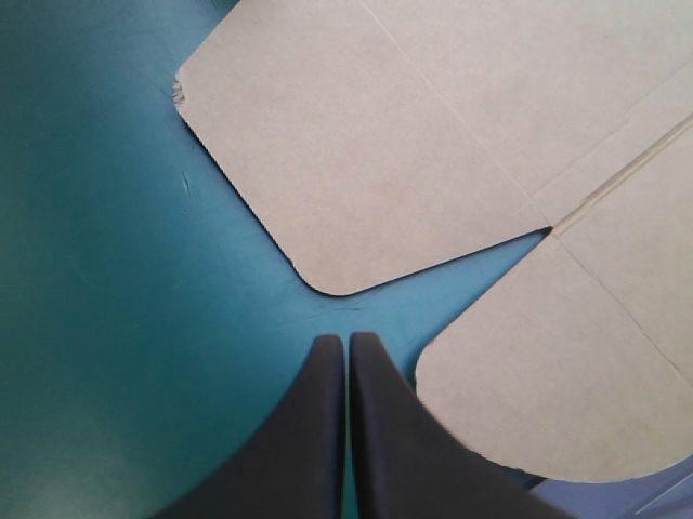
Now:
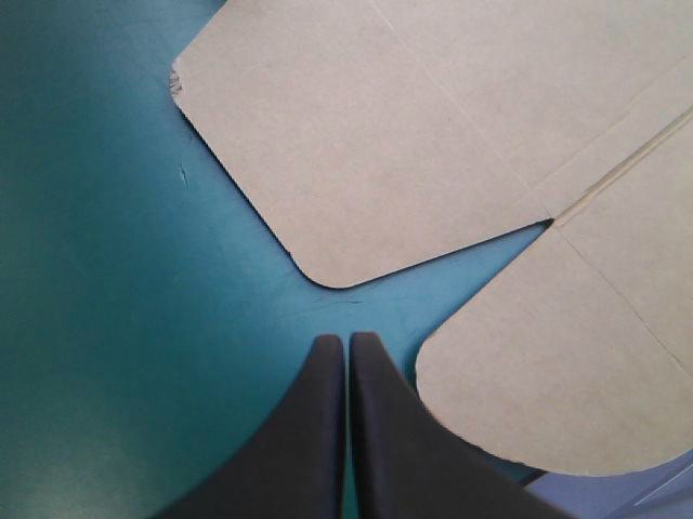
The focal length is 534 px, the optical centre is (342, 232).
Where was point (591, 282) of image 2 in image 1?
[590, 290]
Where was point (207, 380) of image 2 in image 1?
[208, 386]
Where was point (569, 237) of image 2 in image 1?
[567, 245]
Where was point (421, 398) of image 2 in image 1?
[421, 402]
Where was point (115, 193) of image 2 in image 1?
[118, 201]
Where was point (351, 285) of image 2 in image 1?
[352, 293]
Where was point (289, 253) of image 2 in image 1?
[290, 261]
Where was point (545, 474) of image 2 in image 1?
[544, 480]
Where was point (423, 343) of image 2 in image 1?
[423, 350]
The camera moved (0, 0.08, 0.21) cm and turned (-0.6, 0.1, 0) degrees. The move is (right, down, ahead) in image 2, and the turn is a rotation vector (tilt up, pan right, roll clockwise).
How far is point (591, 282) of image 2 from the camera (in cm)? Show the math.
In image 1: (590, 290)
Lens distortion: small
Corrected for the turn = (590, 290) rotated by (0.6, -0.1, 0) degrees = (589, 284)
Disparity in x = 589 − 591 = -2 px, too small to triangulate
Depth ≈ 21.5 cm
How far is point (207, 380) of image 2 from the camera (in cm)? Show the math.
In image 1: (208, 386)
Lens distortion: small
Corrected for the turn = (208, 386) rotated by (0.6, -0.1, 0) degrees = (207, 380)
Disparity in x = 207 − 207 = 0 px, too small to triangulate
Depth ≈ 19.8 cm
